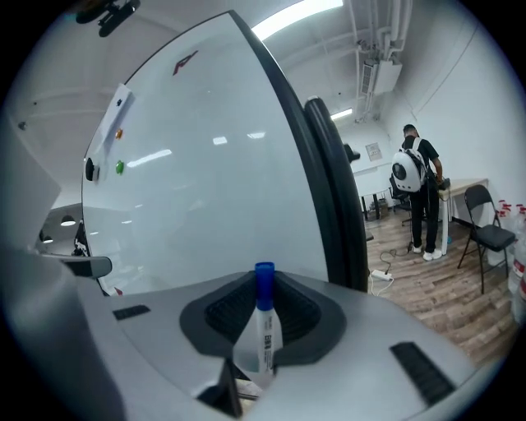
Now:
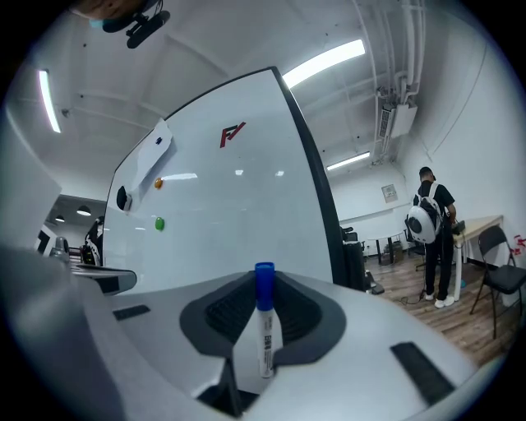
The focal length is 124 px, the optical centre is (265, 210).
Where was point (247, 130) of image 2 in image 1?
[199, 54]
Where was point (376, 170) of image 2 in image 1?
[359, 128]
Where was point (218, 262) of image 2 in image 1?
[167, 172]
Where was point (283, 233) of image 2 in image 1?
[230, 114]
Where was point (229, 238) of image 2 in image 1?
[177, 140]
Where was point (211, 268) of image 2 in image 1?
[161, 182]
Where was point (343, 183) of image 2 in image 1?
hidden
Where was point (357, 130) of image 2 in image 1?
[337, 86]
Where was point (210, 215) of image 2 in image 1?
[161, 130]
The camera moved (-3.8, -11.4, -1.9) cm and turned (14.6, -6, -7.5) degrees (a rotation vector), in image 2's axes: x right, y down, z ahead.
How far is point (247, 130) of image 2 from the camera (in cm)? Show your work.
Same point in image 1: (199, 54)
Lens distortion: too large to triangulate
Depth ~ 23.1 cm
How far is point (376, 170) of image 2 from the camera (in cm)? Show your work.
Same point in image 1: (359, 128)
Lens distortion: too large to triangulate
Depth ~ 349.4 cm
